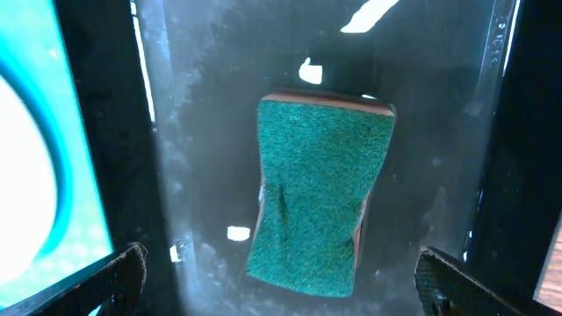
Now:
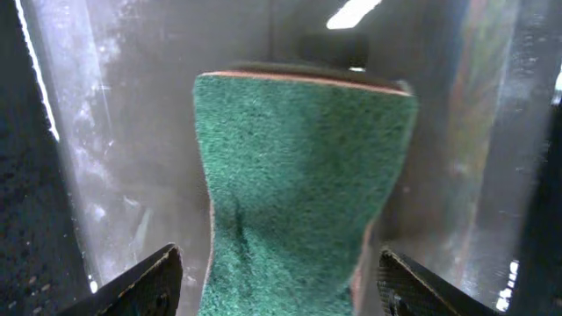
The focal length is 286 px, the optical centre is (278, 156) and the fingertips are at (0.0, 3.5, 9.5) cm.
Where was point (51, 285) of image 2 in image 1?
[148, 235]
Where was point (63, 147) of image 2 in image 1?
[157, 141]
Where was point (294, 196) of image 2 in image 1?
[317, 175]
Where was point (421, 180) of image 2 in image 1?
[407, 170]
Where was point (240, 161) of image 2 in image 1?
[284, 153]
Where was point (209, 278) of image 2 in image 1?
[259, 230]
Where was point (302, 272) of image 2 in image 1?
[321, 224]
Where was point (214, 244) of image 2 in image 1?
[264, 206]
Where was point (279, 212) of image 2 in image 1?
[308, 185]
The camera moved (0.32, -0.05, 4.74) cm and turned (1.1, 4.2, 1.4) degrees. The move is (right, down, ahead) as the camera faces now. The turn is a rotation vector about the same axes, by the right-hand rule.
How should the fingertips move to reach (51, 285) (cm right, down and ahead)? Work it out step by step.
In image 1: (148, 235)
Lens distortion: small
Corrected for the turn = (148, 235) rotated by (-1.1, -4.2, -1.4) degrees = (123, 248)
Shift in x = 123 - 51 = 72 px
Pixels from centre = 123 - 278 = -155 px
Depth = (focal length * move right - pixels from centre * move ahead) / shift = (286 * 0.32 - (-155) * 4.74) / 72 = (91.52 - (-734.7)) / 72 = 826.22 / 72 = 11.5 cm
Right of the camera ~ -9.3 cm
Down from the camera ~ 5.3 cm
Offset = (right, down, depth) - fingertips = (-9.3, 5.3, 11.5) - (0.0, 3.5, 9.5) = (-9.3, 1.8, 2.0) cm
Would closing now pinch that exact spot? no
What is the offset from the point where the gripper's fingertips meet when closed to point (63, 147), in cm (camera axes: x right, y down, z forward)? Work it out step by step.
In image 1: (157, 141)
Lens distortion: small
Corrected for the turn = (157, 141) rotated by (-1.1, -4.2, -1.4) degrees = (131, 149)
Shift in x = 131 - 63 = 68 px
Pixels from centre = 131 - 278 = -147 px
Depth = (focal length * move right - pixels from centre * move ahead) / shift = (286 * 0.32 - (-147) * 4.74) / 68 = (91.52 - (-696.78)) / 68 = 788.3 / 68 = 11.6 cm
Right of the camera = (x - centre x) * depth / focal length = (63 - 278) * 11.6 / 286 = -8.7 cm
Down from the camera = (y - centre y) * depth / focal length = (147 - 156) * 11.6 / 286 = -0.4 cm
Offset = (right, down, depth) - fingertips = (-8.7, -0.4, 11.6) - (0.0, 3.5, 9.5) = (-8.7, -3.9, 2.1) cm
Would closing now pinch that exact spot? no
